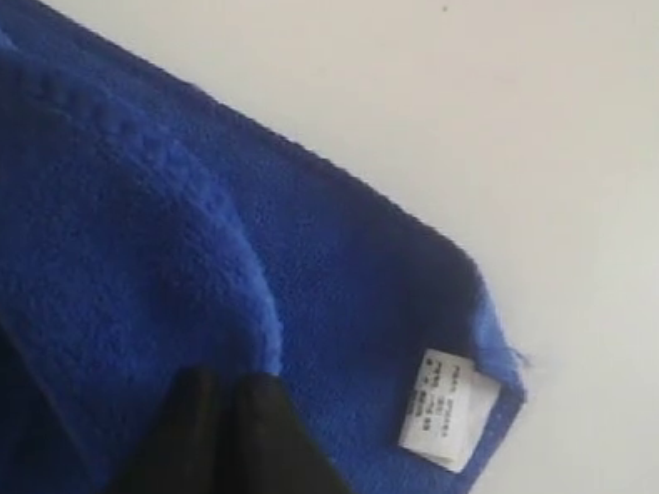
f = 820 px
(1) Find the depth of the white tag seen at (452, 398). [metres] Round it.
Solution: 0.21
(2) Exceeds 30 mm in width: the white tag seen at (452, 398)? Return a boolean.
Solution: False
